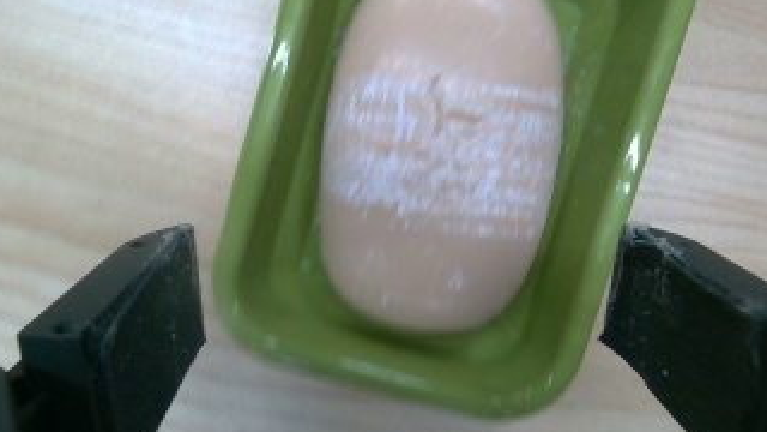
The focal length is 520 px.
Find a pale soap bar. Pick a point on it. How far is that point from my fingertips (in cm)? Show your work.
Where the fingertips would meet: pixel (416, 267), depth ≈ 11.2 cm
Pale soap bar: pixel (439, 145), depth ≈ 11.5 cm
Forward = object depth − fingertip depth = 11.5 − 11.2 = 0.3 cm
Right of the fingertips ≈ 0.5 cm
Down from the fingertips ≈ -2.7 cm
Distance = √(forward² + right² + down²) = √(0.3² + 0.5² + (-2.7)²) = 2.8 cm
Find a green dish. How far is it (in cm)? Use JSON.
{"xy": [279, 248], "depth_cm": 13.7}
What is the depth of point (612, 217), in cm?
12.8
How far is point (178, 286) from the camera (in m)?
0.090
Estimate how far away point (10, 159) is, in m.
0.157
